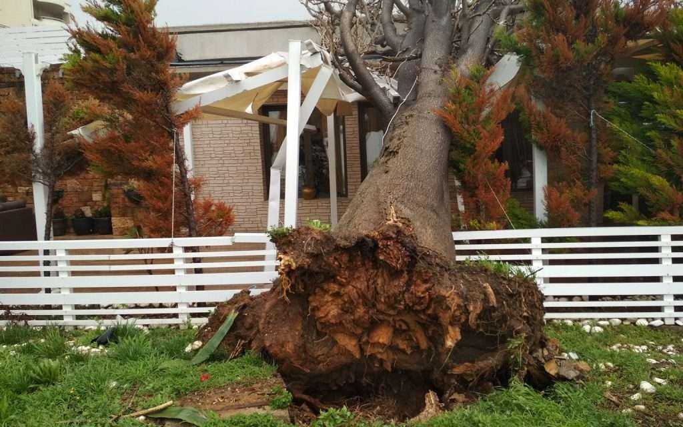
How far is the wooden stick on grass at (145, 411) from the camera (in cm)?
318.0
